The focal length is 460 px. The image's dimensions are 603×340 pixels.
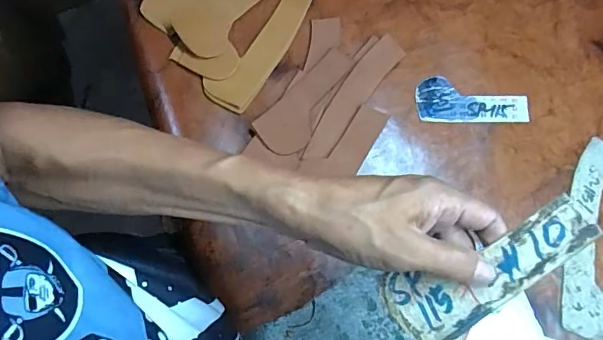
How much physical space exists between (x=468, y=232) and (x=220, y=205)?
0.159 meters

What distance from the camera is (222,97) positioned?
504mm

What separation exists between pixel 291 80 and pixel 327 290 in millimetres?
228

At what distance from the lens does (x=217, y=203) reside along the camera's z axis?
11.63 inches

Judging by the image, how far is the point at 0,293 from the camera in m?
0.211

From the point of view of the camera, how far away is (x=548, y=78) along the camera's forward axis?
1.725 feet

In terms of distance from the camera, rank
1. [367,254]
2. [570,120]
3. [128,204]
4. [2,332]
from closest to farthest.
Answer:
[2,332], [367,254], [128,204], [570,120]

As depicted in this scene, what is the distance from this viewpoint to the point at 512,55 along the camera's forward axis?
0.535 metres

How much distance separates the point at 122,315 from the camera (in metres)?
0.271

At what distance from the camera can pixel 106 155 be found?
296mm

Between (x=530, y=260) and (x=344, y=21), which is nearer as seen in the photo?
(x=530, y=260)

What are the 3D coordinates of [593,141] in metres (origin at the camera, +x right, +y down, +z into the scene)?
(0.321, -0.031, 0.511)

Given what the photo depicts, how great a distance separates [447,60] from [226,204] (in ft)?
1.168

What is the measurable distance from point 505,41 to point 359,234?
0.387 meters

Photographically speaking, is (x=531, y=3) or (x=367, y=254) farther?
(x=531, y=3)

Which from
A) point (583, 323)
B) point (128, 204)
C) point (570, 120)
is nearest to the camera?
point (128, 204)

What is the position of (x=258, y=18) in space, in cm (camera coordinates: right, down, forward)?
(-5.0, -17.3, 53.2)

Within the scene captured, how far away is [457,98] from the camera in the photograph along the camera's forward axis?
1.697 feet

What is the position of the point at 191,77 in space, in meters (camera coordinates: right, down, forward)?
(-0.119, -0.101, 0.506)

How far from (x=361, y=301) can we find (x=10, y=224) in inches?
12.91

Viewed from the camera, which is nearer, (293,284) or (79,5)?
(293,284)

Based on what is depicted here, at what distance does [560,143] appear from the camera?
20.13 inches

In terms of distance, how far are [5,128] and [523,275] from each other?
1.092 feet
